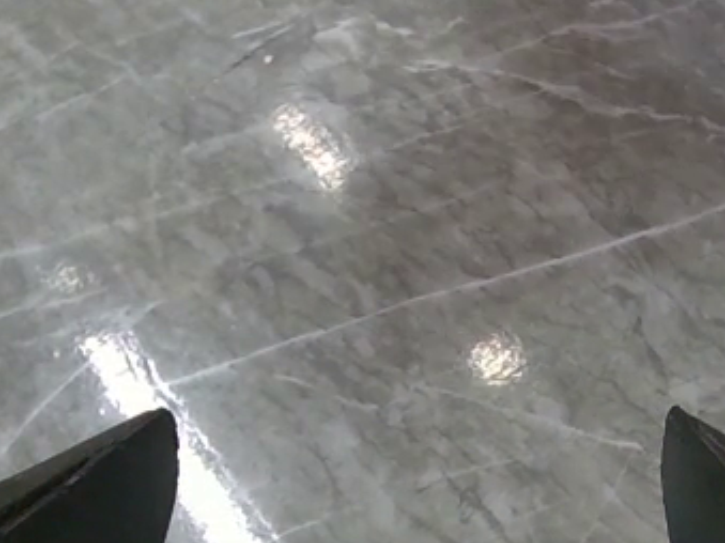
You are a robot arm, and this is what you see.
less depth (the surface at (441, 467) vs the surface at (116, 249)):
The surface at (441, 467).
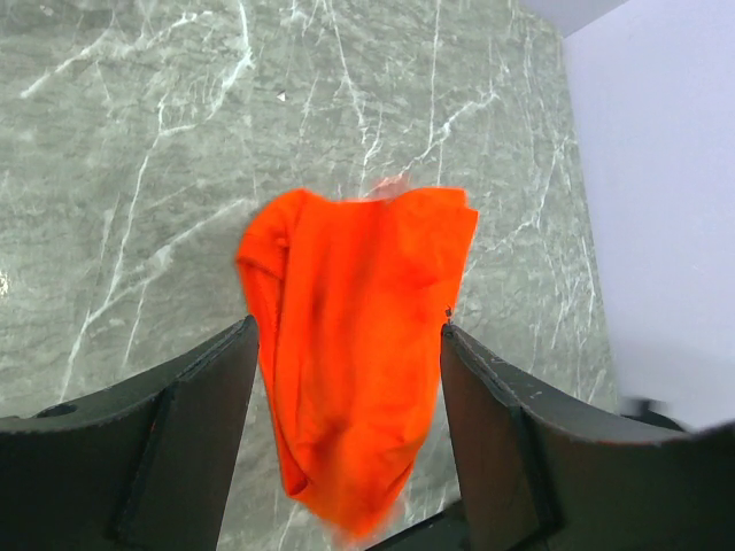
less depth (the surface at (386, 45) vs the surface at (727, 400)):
The surface at (386, 45).
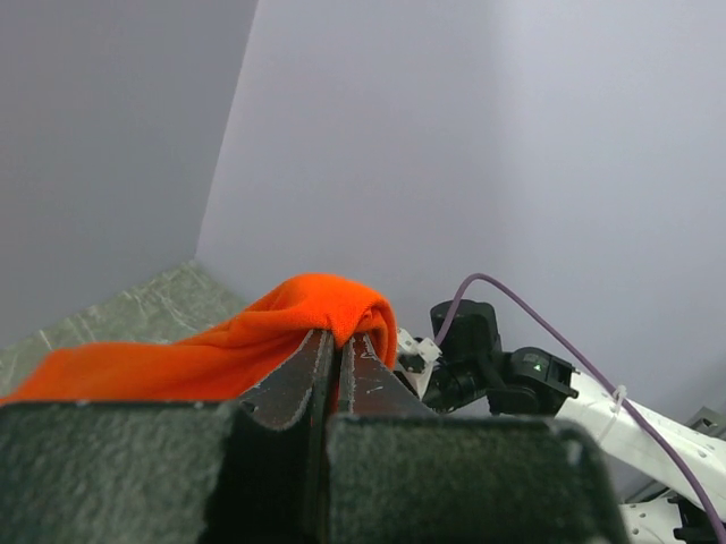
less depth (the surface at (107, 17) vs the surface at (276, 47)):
The surface at (107, 17).
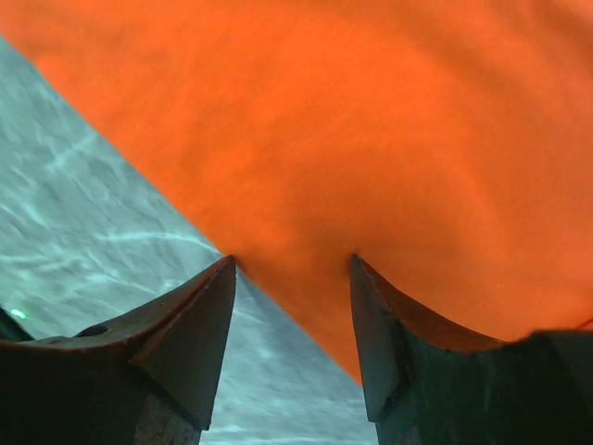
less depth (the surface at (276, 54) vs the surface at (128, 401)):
The surface at (128, 401).
